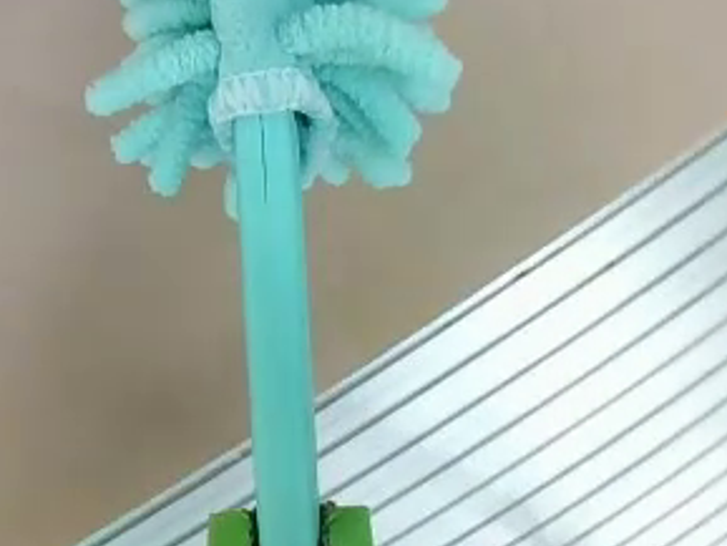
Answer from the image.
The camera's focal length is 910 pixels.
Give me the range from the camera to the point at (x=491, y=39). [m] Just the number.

0.386

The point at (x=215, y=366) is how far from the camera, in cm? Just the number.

40.8

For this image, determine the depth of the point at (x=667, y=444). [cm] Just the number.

65.1

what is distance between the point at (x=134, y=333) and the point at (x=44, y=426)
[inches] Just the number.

2.5

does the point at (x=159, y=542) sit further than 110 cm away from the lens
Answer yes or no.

no

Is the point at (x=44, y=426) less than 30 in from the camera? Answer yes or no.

yes

